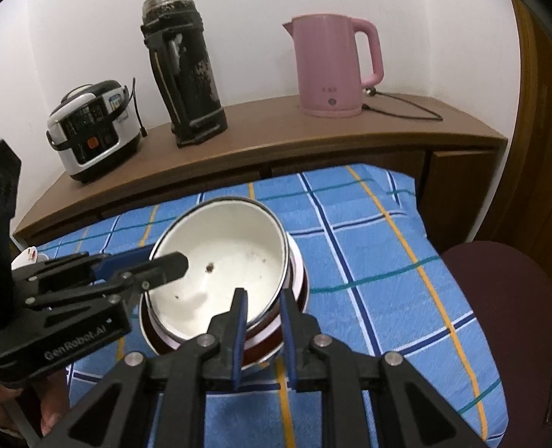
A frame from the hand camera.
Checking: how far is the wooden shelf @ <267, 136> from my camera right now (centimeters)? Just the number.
39
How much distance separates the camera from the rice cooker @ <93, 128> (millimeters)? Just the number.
337
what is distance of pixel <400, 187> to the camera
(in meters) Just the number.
0.34
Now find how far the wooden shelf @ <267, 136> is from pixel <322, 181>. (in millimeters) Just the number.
131
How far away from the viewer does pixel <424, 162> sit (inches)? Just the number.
16
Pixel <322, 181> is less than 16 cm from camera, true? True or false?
false
